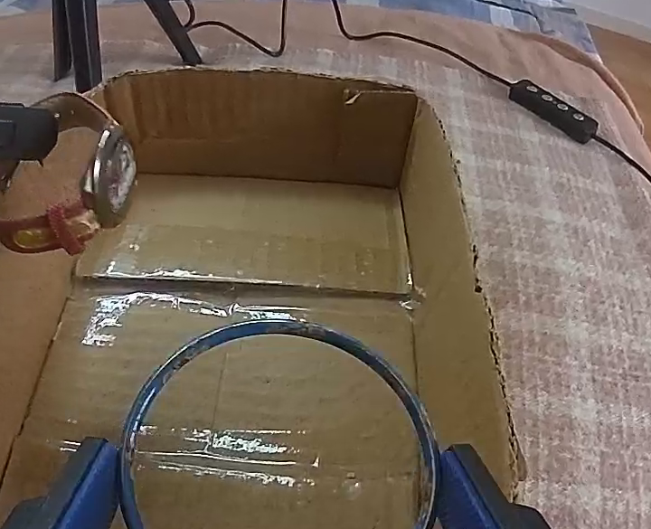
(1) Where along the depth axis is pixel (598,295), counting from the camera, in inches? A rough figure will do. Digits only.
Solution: 10
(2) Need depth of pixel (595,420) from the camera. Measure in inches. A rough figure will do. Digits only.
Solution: 8
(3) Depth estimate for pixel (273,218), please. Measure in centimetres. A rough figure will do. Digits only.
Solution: 28
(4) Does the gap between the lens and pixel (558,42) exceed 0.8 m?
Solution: nope
